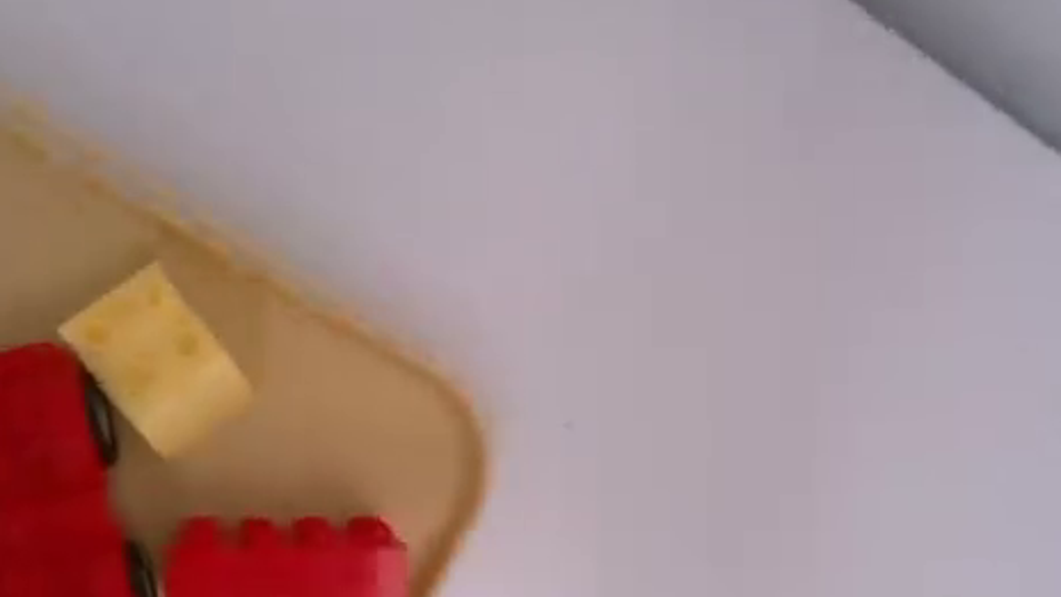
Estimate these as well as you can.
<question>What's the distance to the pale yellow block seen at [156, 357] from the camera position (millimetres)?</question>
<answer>247 millimetres</answer>
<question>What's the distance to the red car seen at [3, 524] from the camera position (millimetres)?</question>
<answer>226 millimetres</answer>
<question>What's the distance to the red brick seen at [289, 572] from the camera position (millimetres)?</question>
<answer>240 millimetres</answer>
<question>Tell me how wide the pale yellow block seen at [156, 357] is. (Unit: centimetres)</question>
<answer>3.3 centimetres</answer>
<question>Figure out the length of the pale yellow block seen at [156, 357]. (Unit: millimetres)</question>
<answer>49 millimetres</answer>
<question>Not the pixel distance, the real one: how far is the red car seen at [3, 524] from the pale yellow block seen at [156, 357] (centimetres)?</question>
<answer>5.8 centimetres</answer>
